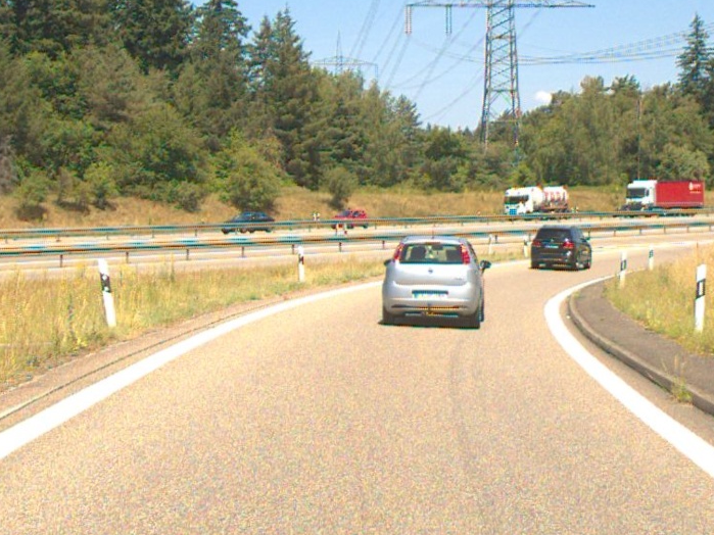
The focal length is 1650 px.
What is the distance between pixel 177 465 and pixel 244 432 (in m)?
1.89

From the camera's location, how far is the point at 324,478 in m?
10.6

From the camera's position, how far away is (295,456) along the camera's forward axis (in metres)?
11.6

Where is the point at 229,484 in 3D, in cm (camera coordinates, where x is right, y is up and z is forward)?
(-79, -128, 1028)

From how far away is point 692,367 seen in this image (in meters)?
18.5

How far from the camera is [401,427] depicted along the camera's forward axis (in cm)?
1342

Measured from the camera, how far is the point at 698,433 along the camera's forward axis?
1347cm

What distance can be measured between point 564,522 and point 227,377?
8.64 metres

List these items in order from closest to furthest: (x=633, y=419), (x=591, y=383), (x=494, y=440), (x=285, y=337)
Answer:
(x=494, y=440)
(x=633, y=419)
(x=591, y=383)
(x=285, y=337)

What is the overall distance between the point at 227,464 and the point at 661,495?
9.59 ft

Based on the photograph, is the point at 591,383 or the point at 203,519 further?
the point at 591,383

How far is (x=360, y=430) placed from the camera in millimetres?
13121

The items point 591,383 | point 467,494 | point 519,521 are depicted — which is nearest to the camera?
point 519,521

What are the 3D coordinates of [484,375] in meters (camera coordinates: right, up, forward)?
(1.43, -1.15, 18.48)

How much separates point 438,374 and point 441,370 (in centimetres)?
28

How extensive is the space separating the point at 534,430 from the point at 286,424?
2.01 meters

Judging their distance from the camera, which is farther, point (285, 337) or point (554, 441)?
point (285, 337)

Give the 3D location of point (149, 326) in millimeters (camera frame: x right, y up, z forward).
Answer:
(-3181, -861, 25428)

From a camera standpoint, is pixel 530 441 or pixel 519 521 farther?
pixel 530 441

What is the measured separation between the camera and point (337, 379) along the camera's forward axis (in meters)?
17.5

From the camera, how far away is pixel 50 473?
10.5 metres

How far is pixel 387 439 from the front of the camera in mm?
12606

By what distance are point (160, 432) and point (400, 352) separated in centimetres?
872
